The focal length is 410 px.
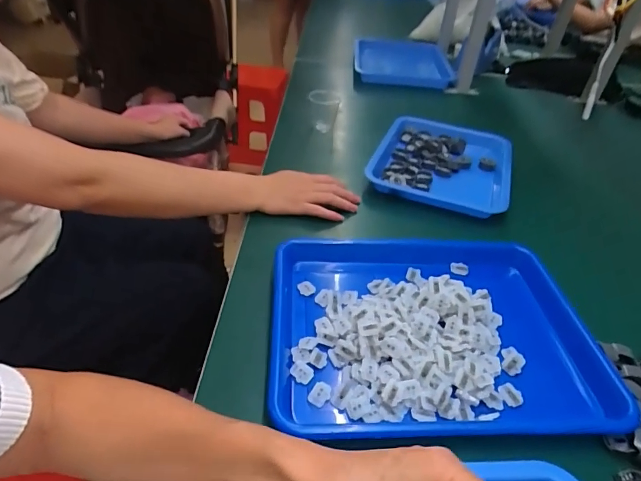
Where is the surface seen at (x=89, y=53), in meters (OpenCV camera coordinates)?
(-0.715, -0.577, 1.271)

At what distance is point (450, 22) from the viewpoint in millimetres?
1193

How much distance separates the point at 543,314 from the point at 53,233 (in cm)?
75.4

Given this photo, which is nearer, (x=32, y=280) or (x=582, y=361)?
(x=582, y=361)

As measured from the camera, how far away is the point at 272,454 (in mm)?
253

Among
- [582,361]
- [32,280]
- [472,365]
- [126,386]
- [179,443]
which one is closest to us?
[179,443]

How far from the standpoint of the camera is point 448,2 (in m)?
1.129

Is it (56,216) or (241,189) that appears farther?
(56,216)

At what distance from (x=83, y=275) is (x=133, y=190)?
25.4 cm

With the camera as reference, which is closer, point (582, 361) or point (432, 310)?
point (432, 310)

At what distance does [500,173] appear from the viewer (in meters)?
0.696

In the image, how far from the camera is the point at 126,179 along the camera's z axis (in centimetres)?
48.1

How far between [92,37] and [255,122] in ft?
2.807

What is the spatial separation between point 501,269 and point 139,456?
0.450 meters

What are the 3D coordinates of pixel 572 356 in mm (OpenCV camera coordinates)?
(321, 148, 526)

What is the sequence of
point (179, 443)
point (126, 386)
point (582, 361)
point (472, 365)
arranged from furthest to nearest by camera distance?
point (582, 361) > point (472, 365) > point (126, 386) > point (179, 443)

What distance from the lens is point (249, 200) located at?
57.2 cm

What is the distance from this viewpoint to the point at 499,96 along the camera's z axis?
3.555ft

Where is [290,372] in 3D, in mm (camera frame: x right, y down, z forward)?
(-29, 126, 394)

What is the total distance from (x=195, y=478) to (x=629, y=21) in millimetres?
1149

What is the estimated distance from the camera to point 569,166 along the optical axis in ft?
3.734

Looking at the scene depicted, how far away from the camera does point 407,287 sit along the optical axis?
47.2 centimetres

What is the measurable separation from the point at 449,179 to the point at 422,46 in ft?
2.239
